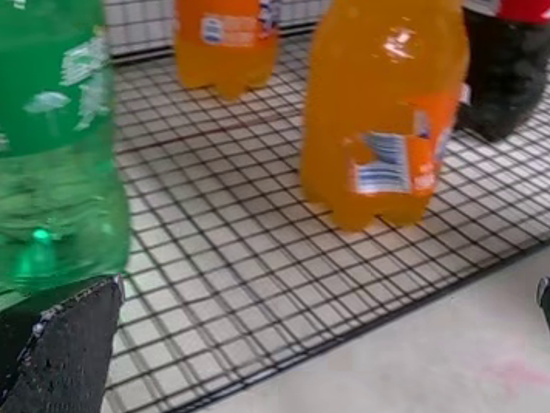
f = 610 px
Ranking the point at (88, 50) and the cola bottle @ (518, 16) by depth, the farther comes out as the cola bottle @ (518, 16).
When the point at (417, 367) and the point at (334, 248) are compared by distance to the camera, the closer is the point at (417, 367).
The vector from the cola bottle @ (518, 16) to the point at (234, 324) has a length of 205 mm.
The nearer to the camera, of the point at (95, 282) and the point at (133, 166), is the point at (95, 282).
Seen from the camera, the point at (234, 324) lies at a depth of 223 mm.
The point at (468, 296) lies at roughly 239 mm from the camera.
